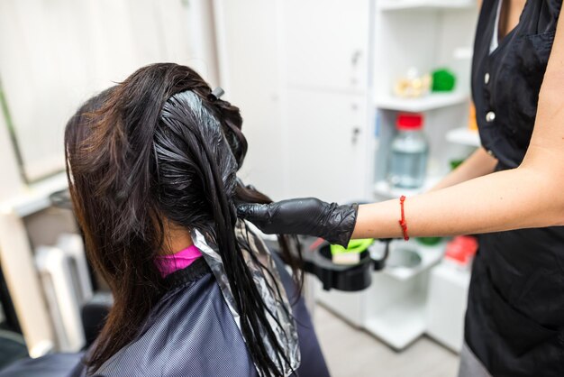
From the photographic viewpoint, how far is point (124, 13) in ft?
5.87

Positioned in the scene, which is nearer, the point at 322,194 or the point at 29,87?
the point at 29,87

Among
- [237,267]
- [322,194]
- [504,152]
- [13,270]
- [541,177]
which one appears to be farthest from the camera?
[322,194]

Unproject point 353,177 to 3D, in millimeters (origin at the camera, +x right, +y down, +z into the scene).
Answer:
(319, -50, 1823)

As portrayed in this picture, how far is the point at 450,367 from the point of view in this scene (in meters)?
1.85

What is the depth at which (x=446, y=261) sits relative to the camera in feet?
6.07

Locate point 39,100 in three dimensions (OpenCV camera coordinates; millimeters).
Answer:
(-977, -354, 1646)

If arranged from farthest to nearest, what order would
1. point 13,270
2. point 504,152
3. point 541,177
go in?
point 13,270 > point 504,152 > point 541,177

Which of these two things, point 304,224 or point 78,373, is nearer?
point 304,224

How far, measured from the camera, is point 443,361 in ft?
6.17

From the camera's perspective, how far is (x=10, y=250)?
5.11ft

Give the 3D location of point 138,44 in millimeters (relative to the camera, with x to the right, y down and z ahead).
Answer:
(-653, -653, 1860)

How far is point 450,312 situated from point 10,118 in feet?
6.57

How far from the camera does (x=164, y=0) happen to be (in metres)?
1.92

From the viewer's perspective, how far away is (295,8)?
179cm

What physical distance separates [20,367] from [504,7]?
4.98 feet

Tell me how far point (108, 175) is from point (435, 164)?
169cm

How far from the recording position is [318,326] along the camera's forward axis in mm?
2162

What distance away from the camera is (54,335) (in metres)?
1.80

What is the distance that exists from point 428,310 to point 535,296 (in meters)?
1.16

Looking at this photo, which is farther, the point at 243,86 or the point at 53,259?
the point at 243,86

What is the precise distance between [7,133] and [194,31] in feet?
3.35

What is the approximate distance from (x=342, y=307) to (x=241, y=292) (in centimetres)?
150
